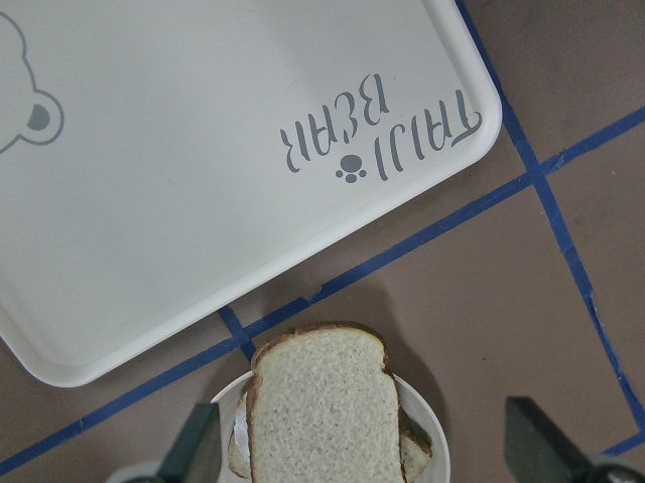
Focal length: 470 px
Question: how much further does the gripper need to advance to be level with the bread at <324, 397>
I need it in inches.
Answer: 5.8 in

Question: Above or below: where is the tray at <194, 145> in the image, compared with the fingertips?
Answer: above

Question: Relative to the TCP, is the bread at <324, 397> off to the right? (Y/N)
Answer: N

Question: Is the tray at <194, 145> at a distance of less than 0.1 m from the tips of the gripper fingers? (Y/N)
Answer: N

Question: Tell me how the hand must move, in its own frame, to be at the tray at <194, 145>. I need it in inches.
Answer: left 4.0 in / up 4.3 in / forward 6.6 in

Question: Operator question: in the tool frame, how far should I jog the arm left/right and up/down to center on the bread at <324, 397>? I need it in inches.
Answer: left 0.5 in / down 2.4 in

